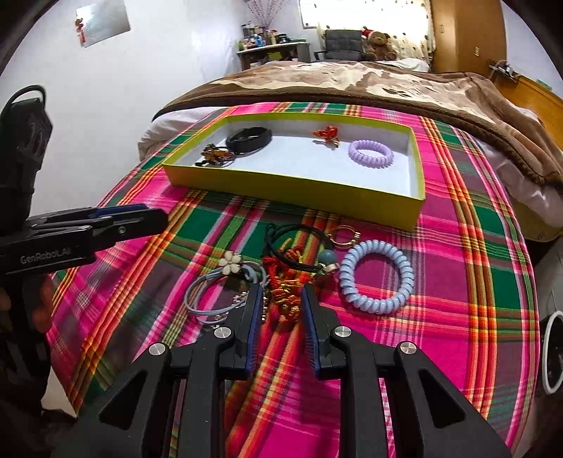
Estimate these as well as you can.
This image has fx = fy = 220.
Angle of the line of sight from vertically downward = 42°
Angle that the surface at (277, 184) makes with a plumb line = 7°
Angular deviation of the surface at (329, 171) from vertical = 89°
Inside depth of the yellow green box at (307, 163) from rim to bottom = 0.031 meters
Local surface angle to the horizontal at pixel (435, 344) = 0°
